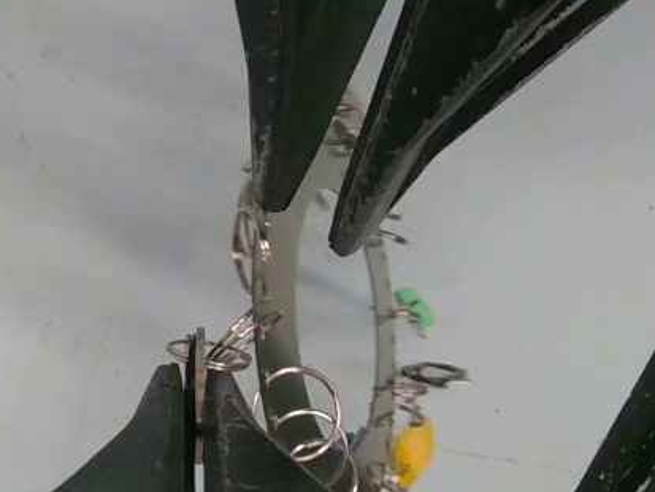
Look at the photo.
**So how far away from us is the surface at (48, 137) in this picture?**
About 0.477 meters.

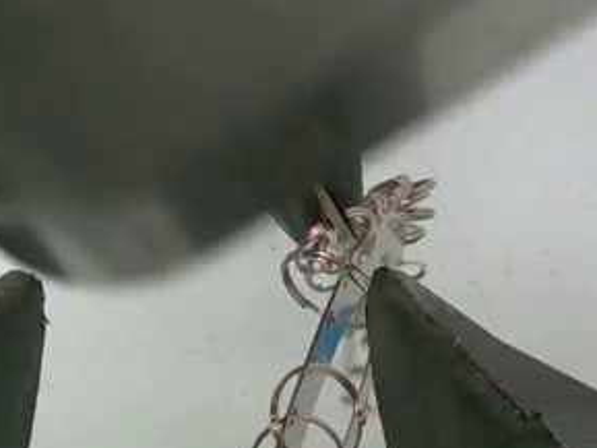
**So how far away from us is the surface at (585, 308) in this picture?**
About 0.528 meters.

